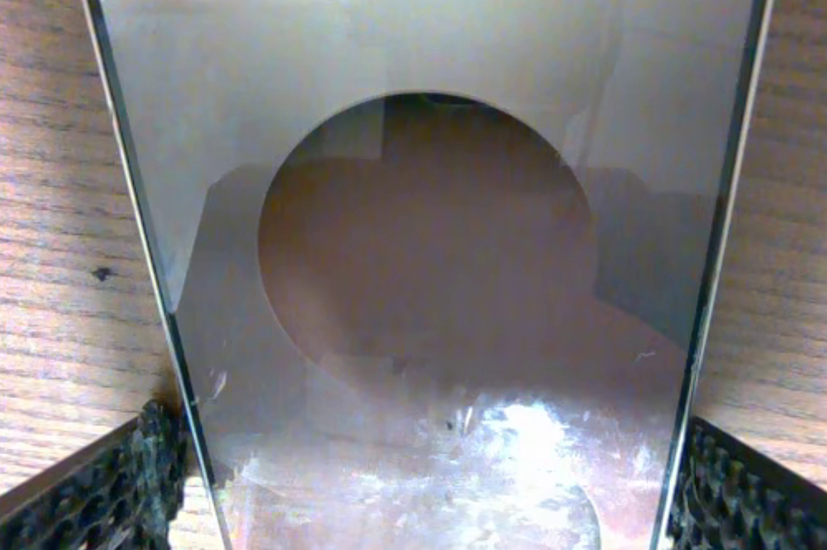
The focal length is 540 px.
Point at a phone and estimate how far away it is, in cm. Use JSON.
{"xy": [433, 131], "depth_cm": 7.0}
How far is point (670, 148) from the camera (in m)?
0.071
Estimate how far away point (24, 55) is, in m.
0.072
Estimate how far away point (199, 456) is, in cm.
9.5
